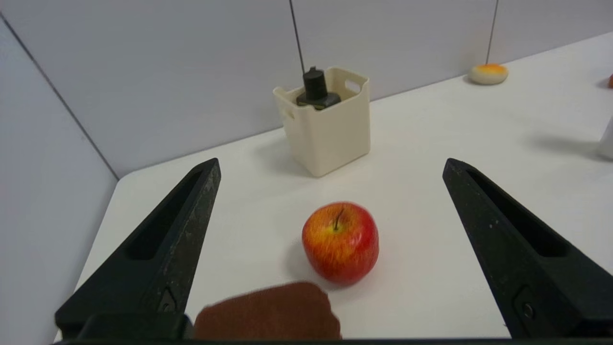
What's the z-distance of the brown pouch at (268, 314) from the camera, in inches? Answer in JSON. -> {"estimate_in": 10}
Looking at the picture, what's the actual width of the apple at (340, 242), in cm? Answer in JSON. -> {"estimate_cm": 7}
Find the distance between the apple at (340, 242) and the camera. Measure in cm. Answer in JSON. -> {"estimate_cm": 29}
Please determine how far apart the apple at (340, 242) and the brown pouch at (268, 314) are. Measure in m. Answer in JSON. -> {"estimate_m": 0.09}
